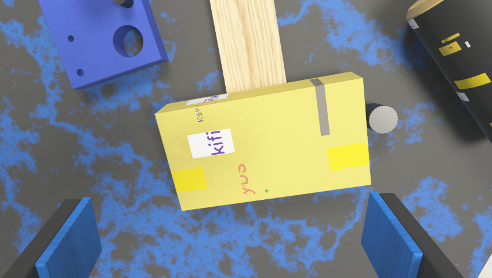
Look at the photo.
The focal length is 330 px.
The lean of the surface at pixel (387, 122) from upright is 90°.
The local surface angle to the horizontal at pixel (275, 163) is 9°.
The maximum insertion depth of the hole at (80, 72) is 0.2 in.
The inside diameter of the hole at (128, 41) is 0.9 in.
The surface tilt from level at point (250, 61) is 0°.
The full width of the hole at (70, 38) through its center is 0.2 in.
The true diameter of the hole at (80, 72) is 0.2 in.
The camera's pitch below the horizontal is 79°.
